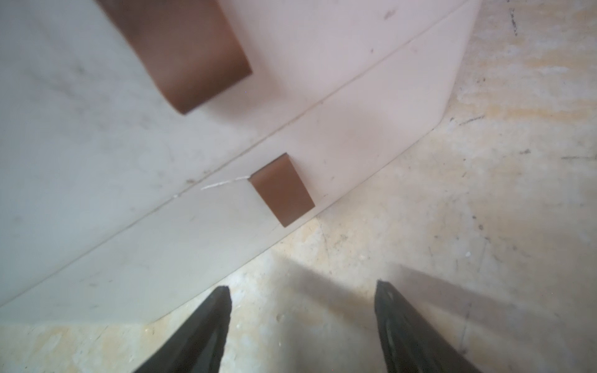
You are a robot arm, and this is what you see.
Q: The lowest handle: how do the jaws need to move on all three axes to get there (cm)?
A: 0.9 cm to the left, then 4.1 cm up, then 2.4 cm forward
